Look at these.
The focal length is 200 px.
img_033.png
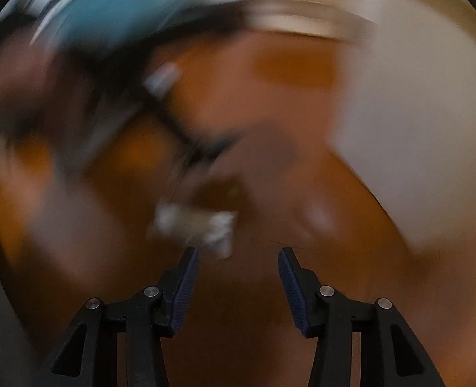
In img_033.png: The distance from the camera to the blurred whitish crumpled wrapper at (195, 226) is 8.5 in.
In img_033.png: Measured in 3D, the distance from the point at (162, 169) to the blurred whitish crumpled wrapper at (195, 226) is 3.8 in.
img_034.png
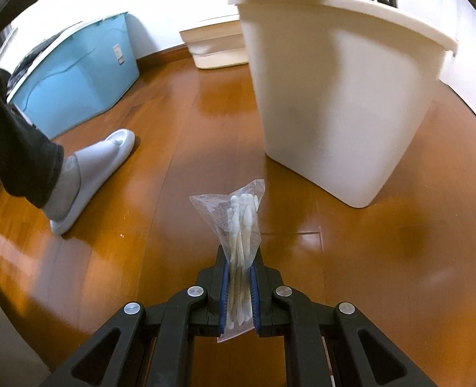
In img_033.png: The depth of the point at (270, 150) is 9.9 in.
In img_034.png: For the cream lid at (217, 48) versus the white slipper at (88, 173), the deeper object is the cream lid.
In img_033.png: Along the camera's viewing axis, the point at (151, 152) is 10.7 in out.
